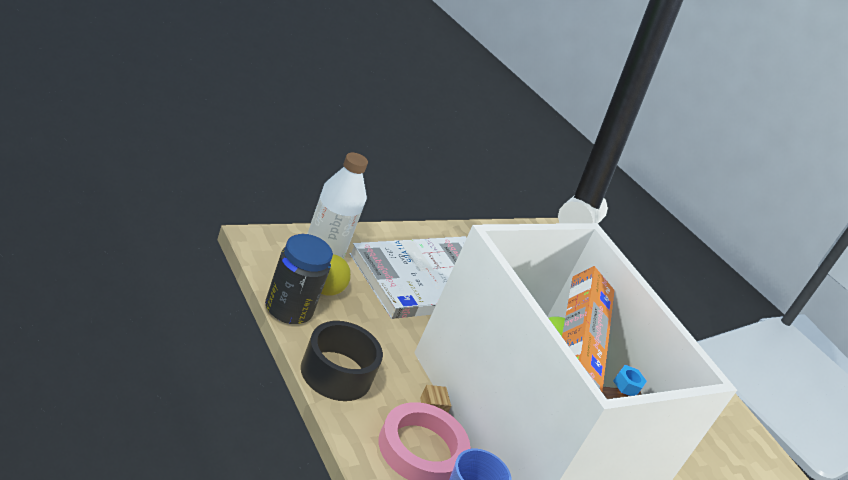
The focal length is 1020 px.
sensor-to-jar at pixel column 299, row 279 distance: 4 ft.
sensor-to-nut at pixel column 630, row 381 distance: 4 ft.
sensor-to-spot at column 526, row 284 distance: 4 ft.
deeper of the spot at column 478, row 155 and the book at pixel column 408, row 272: The spot at column 478, row 155.
